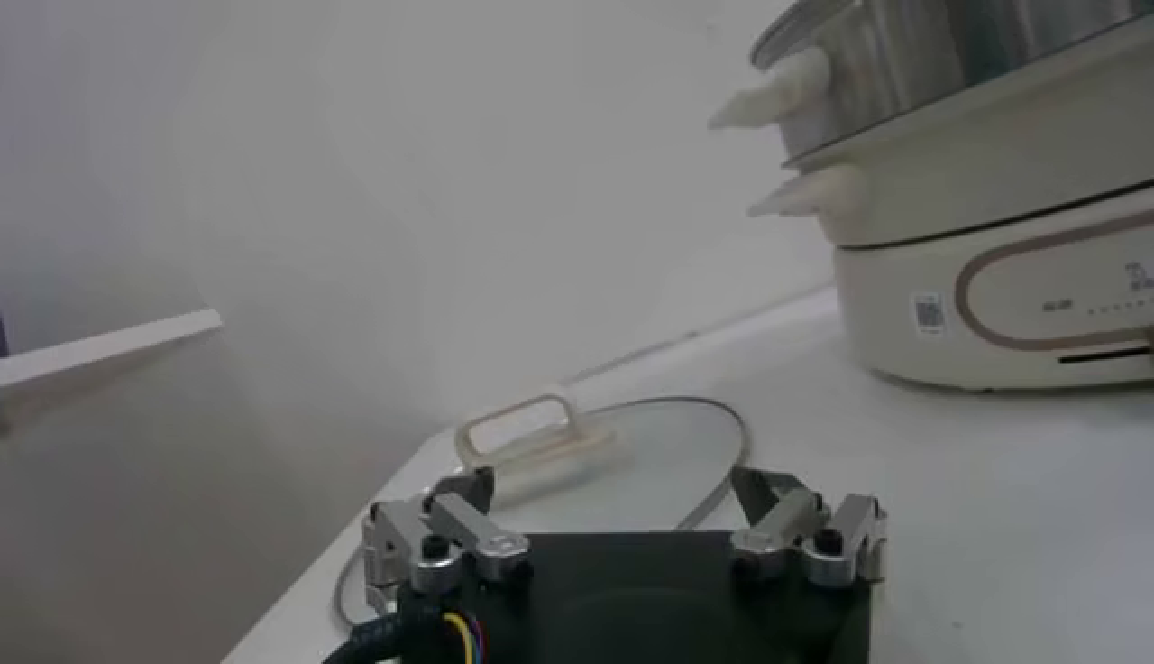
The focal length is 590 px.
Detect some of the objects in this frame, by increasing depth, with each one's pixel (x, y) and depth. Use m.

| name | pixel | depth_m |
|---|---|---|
| white electric cooker | [979, 175] | 0.259 |
| white wall shelf | [35, 383] | 0.423 |

